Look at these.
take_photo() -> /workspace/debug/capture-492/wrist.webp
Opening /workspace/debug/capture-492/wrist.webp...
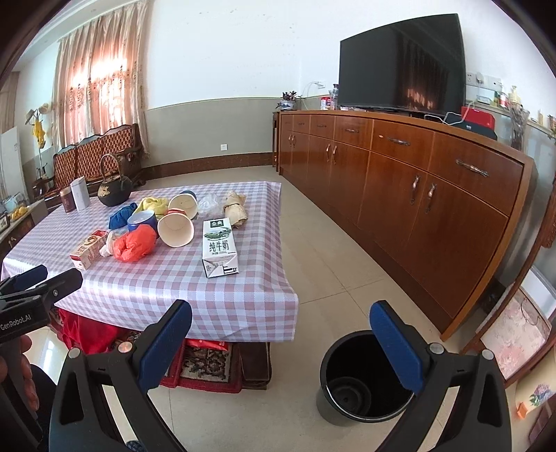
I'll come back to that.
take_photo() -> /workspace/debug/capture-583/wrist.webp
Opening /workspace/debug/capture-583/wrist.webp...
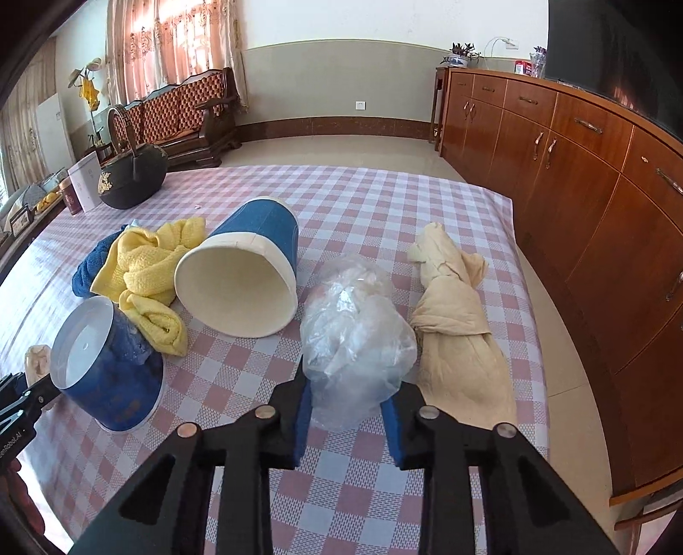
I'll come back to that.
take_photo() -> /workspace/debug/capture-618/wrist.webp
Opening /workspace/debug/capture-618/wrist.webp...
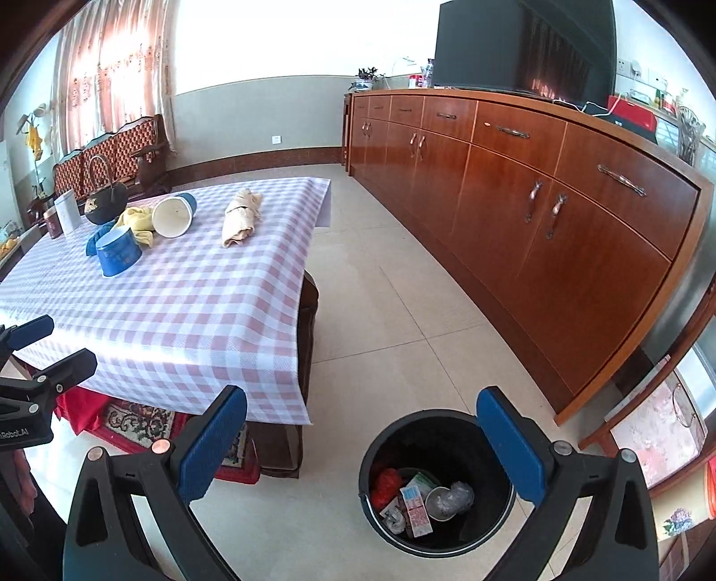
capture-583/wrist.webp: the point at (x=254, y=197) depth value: 29.7 cm
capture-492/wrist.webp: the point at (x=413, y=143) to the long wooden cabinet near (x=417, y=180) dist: 16.2 cm
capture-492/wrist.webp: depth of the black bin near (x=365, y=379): 52.6 cm
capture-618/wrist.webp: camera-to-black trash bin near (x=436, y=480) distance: 51.6 cm
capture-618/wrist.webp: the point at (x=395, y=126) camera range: 127.9 cm
